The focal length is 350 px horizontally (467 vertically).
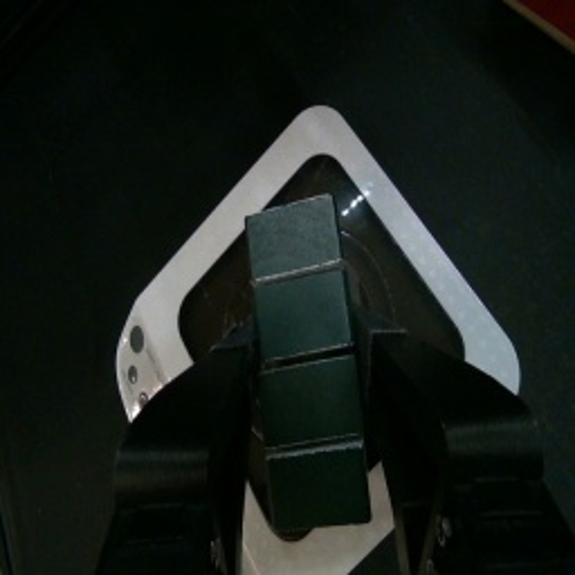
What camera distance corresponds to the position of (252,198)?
17.7 centimetres

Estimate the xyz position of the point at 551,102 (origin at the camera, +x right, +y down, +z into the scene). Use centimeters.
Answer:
(12.1, -6.4, 16.0)

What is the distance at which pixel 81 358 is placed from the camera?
19.7 centimetres

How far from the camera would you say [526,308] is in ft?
0.487

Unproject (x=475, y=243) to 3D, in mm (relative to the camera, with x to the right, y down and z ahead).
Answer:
(85, -15, 158)

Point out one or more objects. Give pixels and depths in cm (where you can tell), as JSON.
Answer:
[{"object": "white plate", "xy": [439, 293]}, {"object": "green sushi roll", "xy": [304, 317]}, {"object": "white tray", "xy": [439, 270], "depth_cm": 15.4}]

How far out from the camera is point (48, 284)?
21.0 centimetres

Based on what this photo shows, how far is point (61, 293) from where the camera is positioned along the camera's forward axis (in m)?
0.207

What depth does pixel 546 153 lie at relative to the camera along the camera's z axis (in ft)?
0.513

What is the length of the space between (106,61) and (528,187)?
0.815ft

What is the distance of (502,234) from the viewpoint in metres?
0.156

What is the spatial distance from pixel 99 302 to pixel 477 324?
193mm

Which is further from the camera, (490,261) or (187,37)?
(187,37)

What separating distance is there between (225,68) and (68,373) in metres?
0.159

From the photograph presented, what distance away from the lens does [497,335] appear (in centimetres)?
14.4

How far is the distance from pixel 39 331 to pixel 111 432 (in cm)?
6.9
